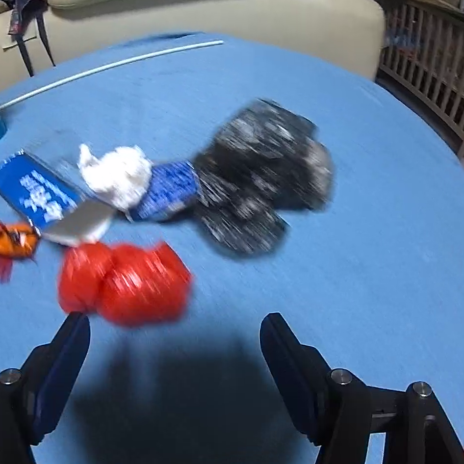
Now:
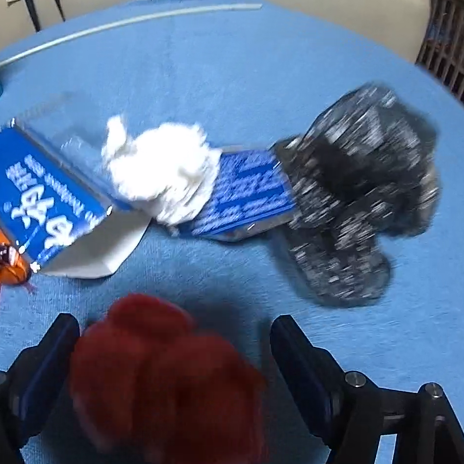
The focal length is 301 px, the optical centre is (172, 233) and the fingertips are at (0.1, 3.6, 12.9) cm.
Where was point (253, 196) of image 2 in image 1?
[176, 188]
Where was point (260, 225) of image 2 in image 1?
[179, 205]
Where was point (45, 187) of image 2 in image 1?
[45, 188]
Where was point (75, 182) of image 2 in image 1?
[63, 185]
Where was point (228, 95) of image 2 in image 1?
[180, 122]
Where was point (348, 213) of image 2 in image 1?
[245, 193]
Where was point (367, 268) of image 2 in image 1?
[263, 230]
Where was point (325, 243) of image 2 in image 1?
[230, 215]
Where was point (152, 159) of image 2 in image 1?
[109, 169]
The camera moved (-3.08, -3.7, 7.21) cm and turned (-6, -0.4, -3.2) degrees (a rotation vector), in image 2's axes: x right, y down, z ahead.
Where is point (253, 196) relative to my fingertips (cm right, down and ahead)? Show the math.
Match in image 1: (176, 188)
Lens distortion: small
Corrected for the turn = (176, 188) rotated by (6, 0.4, 3.2) degrees = (182, 156)
Parallax in x = 182 − 253 = -71 px
Pixels from centre = 182 − 172 = 10 px
Depth = (focal length × move right − pixels from centre × move ahead) ÷ parallax = (301 × (-3.08) − 10 × 7.21) ÷ (-71) = (-927.08 − 72.1) ÷ (-71) = -999.18 ÷ (-71) = 14.1 cm
Right of the camera = (x − centre x) × depth ÷ focal length = (253 − 172) × 14.1 ÷ 301 = 3.8 cm
Down from the camera = (y − centre y) × depth ÷ focal length = (196 − 233) × 14.1 ÷ 301 = -1.7 cm
Offset = (right, down, depth) − fingertips = (3.8, -1.7, 14.1) − (0.1, 3.6, 12.9) = (3.7, -5.3, 1.2) cm
Is that point where the fingertips would close? no
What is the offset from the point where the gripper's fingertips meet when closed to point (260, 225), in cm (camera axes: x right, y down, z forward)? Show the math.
Match in image 1: (179, 205)
Lens distortion: small
Corrected for the turn = (179, 205) rotated by (6, 0.4, 3.2) degrees = (184, 173)
Parallax in x = 184 − 260 = -76 px
Pixels from centre = 184 − 172 = 12 px
Depth = (focal length × move right − pixels from centre × move ahead) ÷ parallax = (301 × (-3.08) − 12 × 7.21) ÷ (-76) = (-927.08 − 86.52) ÷ (-76) = -1013.6 ÷ (-76) = 13.3 cm
Right of the camera = (x − centre x) × depth ÷ focal length = (260 − 172) × 13.3 ÷ 301 = 3.9 cm
Down from the camera = (y − centre y) × depth ÷ focal length = (225 − 233) × 13.3 ÷ 301 = -0.4 cm
Offset = (right, down, depth) − fingertips = (3.9, -0.4, 13.3) − (0.1, 3.6, 12.9) = (3.8, -4.0, 0.4) cm
Is that point where the fingertips would close? no
